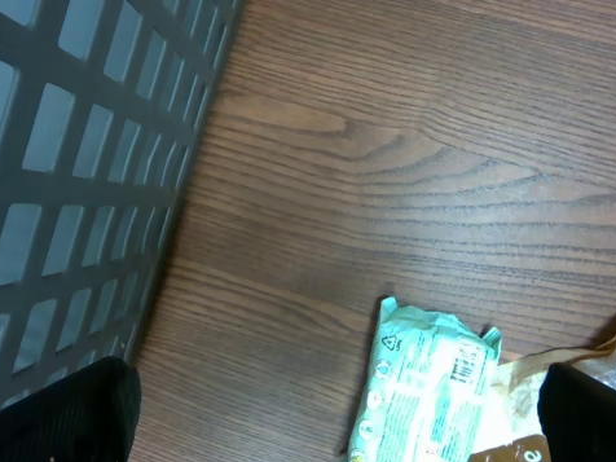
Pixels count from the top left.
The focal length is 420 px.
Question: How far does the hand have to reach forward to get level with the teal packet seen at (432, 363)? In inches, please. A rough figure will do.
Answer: 5 in

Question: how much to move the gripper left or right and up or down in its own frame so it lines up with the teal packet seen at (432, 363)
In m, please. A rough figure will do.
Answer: Right: 0.06 m, then down: 0.11 m

